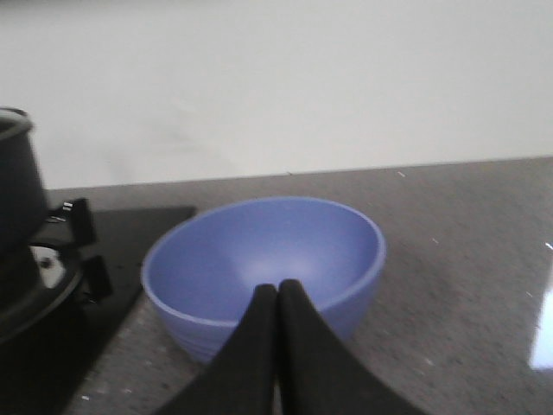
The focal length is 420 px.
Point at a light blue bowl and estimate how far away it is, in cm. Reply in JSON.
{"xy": [202, 271], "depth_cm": 33.2}
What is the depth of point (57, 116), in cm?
58.2
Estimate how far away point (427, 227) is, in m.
0.416
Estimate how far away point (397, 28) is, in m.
0.520
